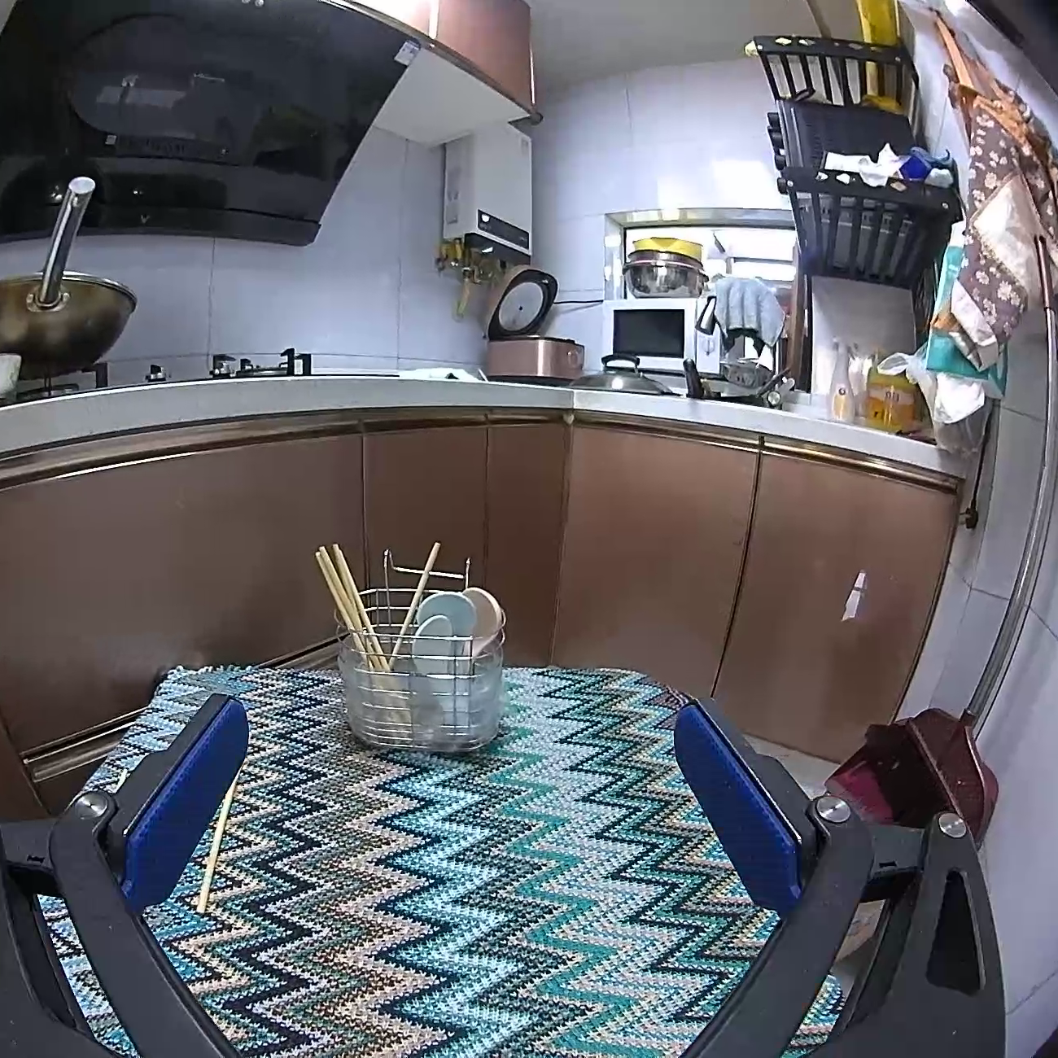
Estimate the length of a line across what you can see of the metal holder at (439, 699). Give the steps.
Actual size ≈ 14.4 cm
Opposite edges: (340, 651), (502, 651)
Size in pixels = 502 - 340 = 162 px
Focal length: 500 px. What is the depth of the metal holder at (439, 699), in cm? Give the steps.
Distance from the camera = focal length × actual size / size in pixels = 500 × 14.4 / 162 = 44.4 cm
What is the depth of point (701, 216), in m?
1.258
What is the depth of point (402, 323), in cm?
138.2
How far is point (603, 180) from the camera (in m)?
1.381
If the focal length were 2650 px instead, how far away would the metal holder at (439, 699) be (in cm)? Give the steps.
Distance from the camera = focal length × actual size / size in pixels = 2650 × 14.4 / 162 = 235.6 cm
